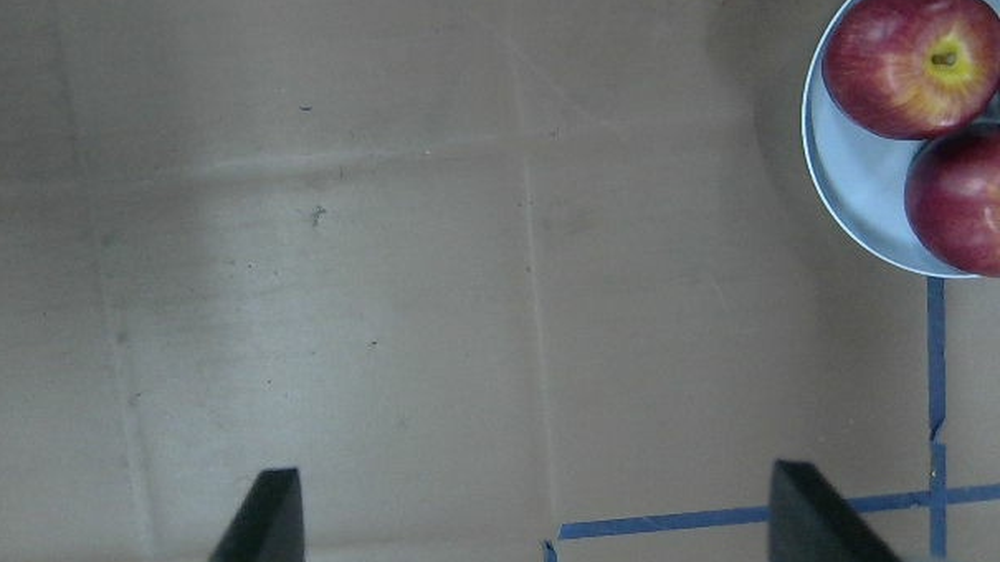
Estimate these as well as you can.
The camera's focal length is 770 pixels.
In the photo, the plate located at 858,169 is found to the right of the gripper.
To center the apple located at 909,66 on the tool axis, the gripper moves 7.5 inches right and 4.1 inches up.
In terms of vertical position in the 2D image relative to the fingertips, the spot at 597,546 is further down.
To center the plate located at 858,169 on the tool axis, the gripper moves 7.9 inches right and 2.0 inches up.
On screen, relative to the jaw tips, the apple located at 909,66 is higher.
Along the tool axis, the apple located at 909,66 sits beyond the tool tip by 8.3 inches.
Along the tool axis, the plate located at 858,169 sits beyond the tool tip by 11.0 inches.
